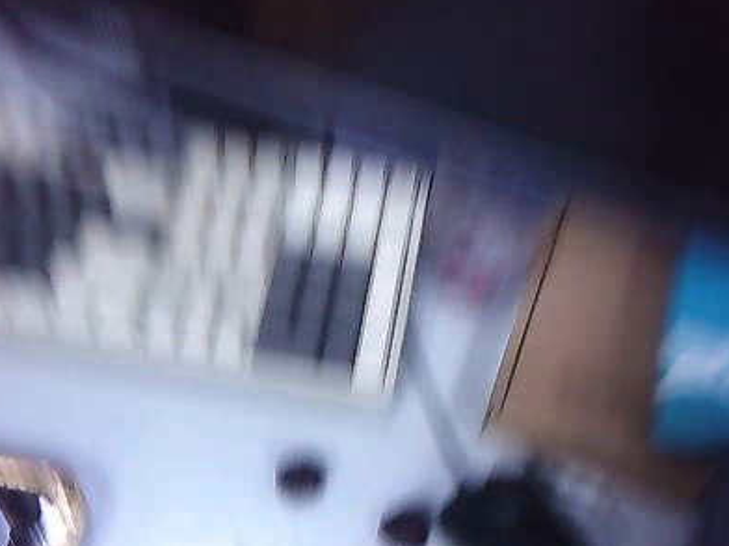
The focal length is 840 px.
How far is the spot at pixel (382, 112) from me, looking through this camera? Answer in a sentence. From the look of it, the spot at pixel (382, 112) is 38.4 centimetres from the camera.
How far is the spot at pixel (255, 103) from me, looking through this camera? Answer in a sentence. From the look of it, the spot at pixel (255, 103) is 55.2 centimetres from the camera.
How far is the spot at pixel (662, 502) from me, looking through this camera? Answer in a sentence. From the look of it, the spot at pixel (662, 502) is 48.6 centimetres from the camera.
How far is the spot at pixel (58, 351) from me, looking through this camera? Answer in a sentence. From the look of it, the spot at pixel (58, 351) is 48.5 centimetres from the camera.
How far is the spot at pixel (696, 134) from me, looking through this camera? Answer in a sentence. From the look of it, the spot at pixel (696, 134) is 33.2 centimetres from the camera.
